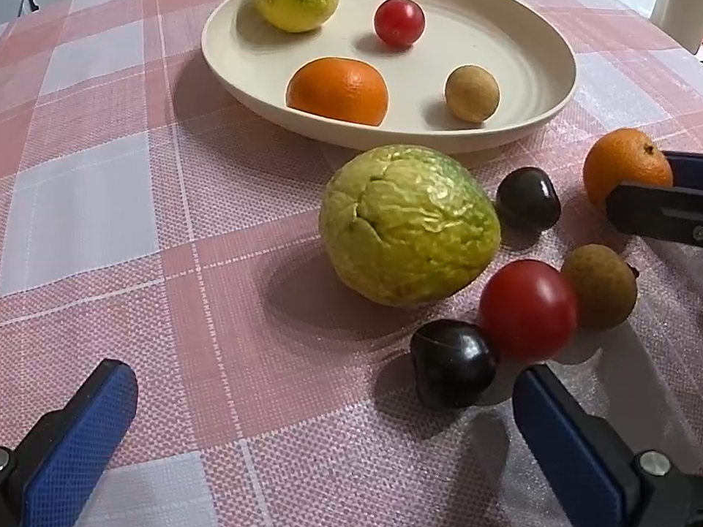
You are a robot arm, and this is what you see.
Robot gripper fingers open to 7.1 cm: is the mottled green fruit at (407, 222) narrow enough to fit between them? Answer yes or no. Yes.
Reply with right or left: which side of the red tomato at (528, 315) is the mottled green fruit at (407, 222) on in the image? left
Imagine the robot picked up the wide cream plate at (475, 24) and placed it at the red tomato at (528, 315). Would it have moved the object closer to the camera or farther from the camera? closer
